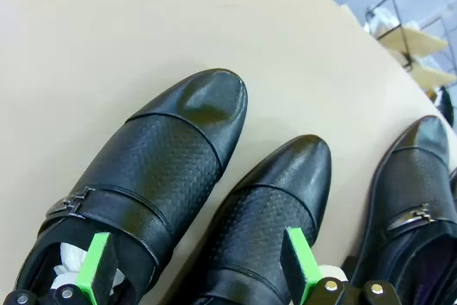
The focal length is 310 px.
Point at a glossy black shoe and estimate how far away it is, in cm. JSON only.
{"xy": [145, 187], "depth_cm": 19.2}
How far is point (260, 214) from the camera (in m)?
0.22
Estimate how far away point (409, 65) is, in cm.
119.1
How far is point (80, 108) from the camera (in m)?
0.26
